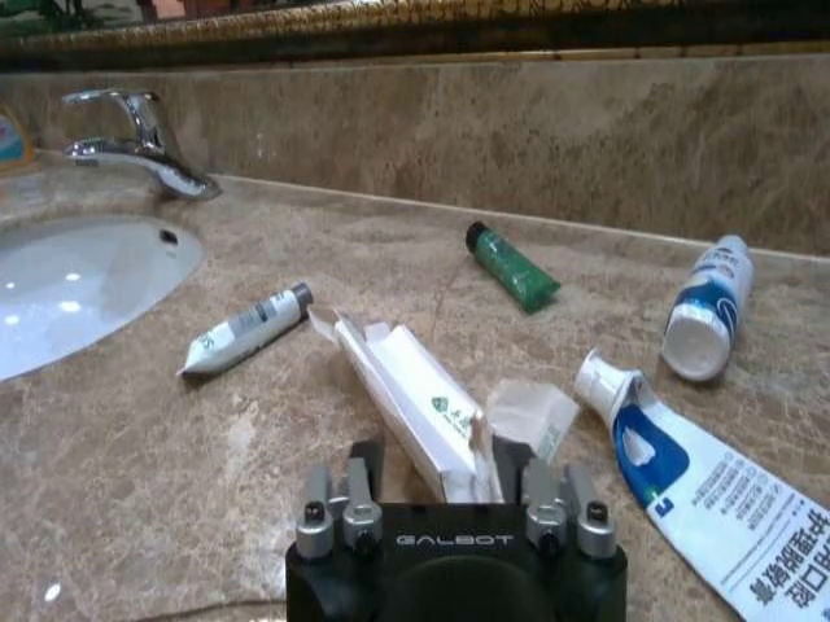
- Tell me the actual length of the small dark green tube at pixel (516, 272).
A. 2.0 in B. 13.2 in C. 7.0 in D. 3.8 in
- D. 3.8 in
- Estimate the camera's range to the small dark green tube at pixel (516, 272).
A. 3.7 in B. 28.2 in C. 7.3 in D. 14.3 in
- D. 14.3 in
